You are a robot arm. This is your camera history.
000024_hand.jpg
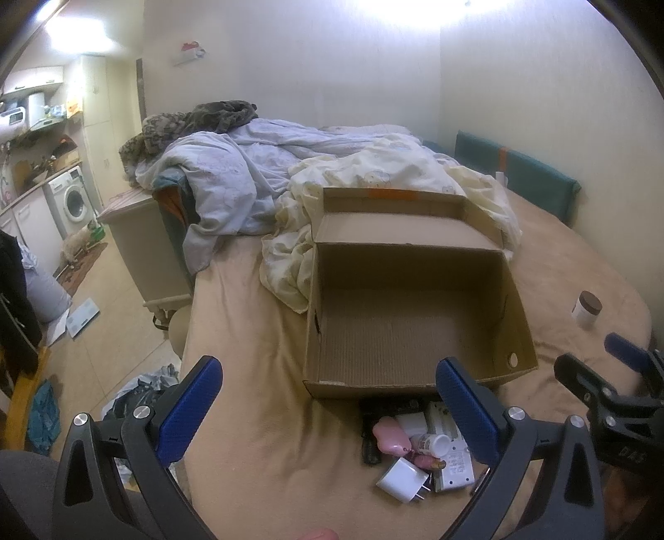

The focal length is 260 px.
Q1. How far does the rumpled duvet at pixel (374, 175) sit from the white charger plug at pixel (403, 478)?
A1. 517 millimetres

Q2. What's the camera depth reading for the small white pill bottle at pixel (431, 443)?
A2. 218 millimetres

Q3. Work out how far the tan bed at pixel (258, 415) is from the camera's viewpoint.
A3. 280 millimetres

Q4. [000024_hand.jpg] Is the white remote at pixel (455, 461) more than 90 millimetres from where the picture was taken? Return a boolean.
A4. true

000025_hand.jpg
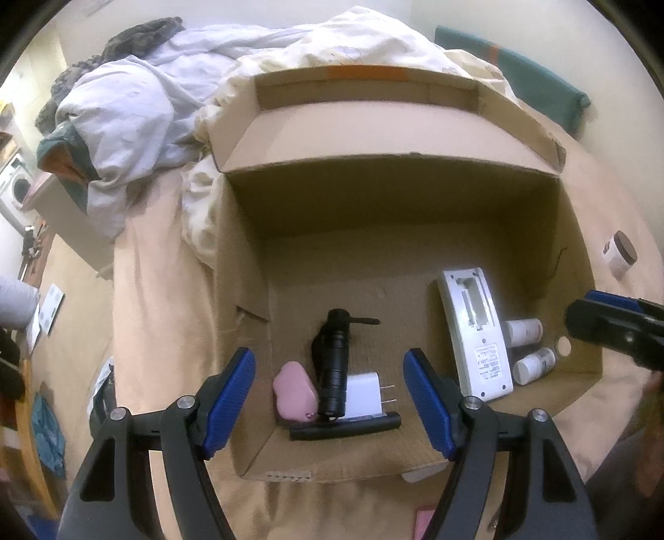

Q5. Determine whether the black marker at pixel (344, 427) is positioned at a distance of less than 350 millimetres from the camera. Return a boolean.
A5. true

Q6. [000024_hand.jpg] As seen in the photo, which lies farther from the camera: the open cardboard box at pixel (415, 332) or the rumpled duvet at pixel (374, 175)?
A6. the rumpled duvet

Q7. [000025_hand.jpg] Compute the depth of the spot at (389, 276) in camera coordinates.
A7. 229 millimetres

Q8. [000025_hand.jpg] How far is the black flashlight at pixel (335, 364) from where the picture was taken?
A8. 178 millimetres

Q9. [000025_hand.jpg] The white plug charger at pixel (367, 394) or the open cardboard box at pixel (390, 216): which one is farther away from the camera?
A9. the open cardboard box

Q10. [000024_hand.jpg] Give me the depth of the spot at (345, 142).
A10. 842 millimetres

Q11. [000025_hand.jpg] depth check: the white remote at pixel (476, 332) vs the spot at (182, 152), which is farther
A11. the spot at (182, 152)

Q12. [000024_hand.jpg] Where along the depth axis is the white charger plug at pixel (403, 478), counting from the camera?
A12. 200 millimetres

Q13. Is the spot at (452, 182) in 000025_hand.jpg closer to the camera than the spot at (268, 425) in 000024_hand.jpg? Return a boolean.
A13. true

